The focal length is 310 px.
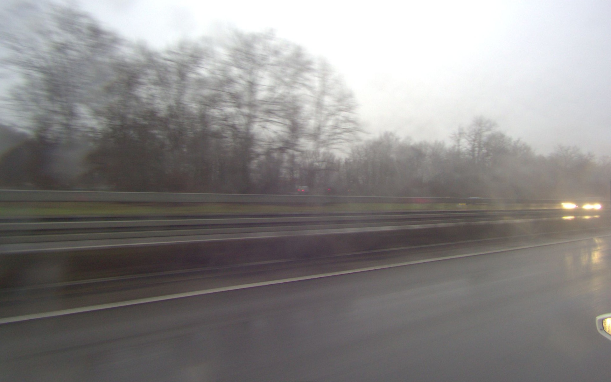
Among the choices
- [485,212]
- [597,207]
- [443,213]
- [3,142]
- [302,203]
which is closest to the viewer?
[3,142]

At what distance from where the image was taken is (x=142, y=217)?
601 centimetres

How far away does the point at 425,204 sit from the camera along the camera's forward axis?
10.7 metres

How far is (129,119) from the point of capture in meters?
25.2

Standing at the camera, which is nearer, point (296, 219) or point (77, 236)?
point (77, 236)

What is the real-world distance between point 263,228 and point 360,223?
2.82 metres

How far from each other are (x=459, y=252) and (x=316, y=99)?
7.65m

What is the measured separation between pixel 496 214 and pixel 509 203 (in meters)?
1.86

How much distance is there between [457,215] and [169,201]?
9189mm

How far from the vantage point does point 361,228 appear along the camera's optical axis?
9404 millimetres

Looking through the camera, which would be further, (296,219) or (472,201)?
(472,201)

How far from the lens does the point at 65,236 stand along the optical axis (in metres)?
5.25

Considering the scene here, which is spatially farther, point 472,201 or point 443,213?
point 472,201

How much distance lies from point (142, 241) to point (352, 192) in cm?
532

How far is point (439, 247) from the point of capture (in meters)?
8.78

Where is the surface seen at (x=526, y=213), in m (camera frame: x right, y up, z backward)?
(9.45, -0.84, -13.54)

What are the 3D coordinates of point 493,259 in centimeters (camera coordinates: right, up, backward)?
(425, -147, -717)

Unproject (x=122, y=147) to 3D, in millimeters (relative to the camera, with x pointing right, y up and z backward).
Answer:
(-14144, 3353, -23902)

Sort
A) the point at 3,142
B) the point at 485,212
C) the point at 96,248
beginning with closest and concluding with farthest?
the point at 3,142
the point at 96,248
the point at 485,212

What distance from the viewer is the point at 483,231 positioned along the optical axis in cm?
1077

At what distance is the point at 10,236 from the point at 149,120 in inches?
1147

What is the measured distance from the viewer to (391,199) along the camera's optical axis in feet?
31.6

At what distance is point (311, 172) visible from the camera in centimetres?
3648
